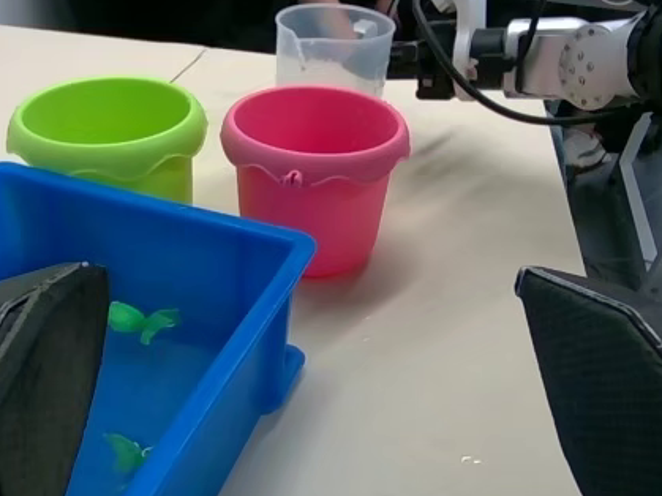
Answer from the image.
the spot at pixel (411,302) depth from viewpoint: 15.5 in
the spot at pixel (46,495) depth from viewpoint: 2.7 in
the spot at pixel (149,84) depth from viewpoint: 16.1 in
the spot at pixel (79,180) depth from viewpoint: 12.9 in
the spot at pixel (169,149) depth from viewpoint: 13.7 in
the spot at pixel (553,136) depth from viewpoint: 22.9 in
